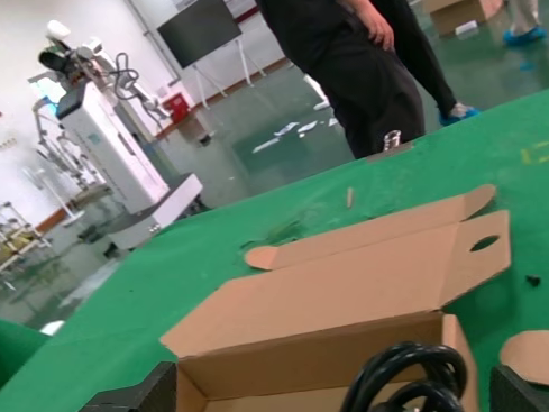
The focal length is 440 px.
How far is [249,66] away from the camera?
264.14 inches

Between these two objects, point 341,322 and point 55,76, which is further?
point 55,76

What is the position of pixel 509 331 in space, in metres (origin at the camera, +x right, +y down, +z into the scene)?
(0.161, 0.086, 0.292)

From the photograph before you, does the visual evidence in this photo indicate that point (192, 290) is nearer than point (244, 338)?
No

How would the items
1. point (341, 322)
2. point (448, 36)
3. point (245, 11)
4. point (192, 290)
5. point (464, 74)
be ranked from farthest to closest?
1. point (245, 11)
2. point (448, 36)
3. point (464, 74)
4. point (192, 290)
5. point (341, 322)

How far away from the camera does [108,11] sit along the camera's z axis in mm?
6913

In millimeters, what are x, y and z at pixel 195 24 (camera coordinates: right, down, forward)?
(-1155, -2682, 6451)

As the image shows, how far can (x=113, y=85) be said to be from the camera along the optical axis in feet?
10.096

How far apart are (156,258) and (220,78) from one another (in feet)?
21.204

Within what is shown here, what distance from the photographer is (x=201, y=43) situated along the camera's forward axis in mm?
6561

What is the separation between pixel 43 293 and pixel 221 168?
178.3 centimetres

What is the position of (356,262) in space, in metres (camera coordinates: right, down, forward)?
(0.081, 0.055, 0.433)

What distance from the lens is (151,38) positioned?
724.9cm

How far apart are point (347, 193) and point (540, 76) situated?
7.424 feet

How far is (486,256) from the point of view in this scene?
11.92 inches

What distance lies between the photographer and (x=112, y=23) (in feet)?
22.769

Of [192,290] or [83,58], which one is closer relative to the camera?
[192,290]

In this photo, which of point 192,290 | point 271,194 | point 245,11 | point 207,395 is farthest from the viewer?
point 245,11

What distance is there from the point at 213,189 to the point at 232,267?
3046mm

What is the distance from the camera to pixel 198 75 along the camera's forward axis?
22.686 feet

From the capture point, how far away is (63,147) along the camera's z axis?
6.234 meters

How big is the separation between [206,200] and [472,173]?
3.075m

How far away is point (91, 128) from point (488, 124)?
278.9 cm
